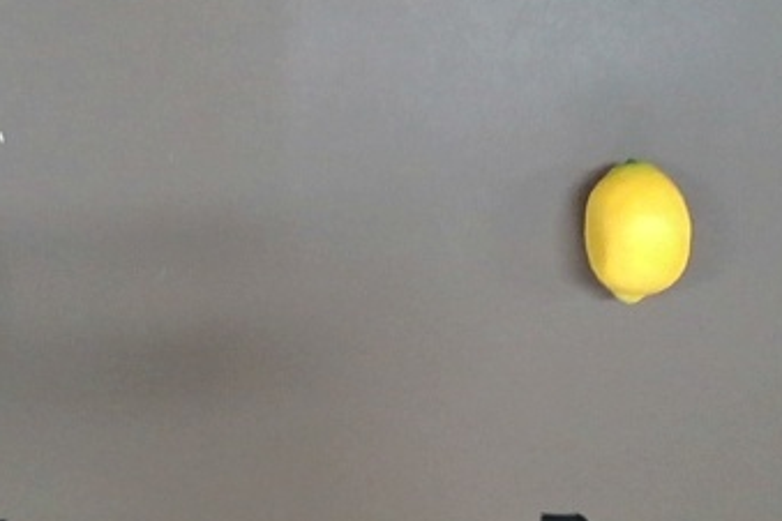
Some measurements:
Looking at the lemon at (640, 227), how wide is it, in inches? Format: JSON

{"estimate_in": 2.6}

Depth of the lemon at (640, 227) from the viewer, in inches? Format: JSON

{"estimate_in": 21.8}

